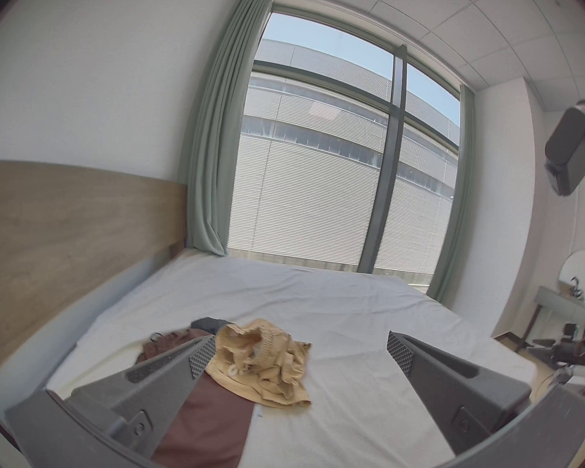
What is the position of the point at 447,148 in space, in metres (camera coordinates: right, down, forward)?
(1.859, -1.072, 1.709)

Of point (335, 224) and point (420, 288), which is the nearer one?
point (335, 224)

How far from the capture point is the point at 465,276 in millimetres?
1516

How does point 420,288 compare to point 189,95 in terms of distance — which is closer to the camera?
point 189,95

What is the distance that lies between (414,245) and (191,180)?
212.0 cm

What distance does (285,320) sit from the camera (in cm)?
71.4

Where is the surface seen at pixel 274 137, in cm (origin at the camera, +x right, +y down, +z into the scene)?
(-14.7, -78.1, 140.0)

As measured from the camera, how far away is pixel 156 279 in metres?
0.771

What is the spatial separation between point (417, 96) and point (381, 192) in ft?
4.190

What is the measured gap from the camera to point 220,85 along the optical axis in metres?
1.075

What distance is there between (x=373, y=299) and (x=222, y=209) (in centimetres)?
119.8

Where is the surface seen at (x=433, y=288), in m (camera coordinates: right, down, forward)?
(1.605, 0.601, 1.725)

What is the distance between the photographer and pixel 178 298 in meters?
0.670

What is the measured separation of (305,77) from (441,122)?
1.668 m

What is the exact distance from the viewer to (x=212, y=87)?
1.064 metres

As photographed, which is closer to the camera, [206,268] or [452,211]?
[206,268]

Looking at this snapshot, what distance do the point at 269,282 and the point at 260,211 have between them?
2.087 ft

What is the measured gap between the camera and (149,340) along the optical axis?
0.405m

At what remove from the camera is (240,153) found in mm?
1361

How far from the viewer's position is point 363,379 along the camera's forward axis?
0.451 metres

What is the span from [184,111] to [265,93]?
2.246ft

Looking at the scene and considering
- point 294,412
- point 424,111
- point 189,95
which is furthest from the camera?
point 424,111

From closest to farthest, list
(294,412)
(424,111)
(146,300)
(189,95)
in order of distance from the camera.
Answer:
(294,412) < (146,300) < (189,95) < (424,111)
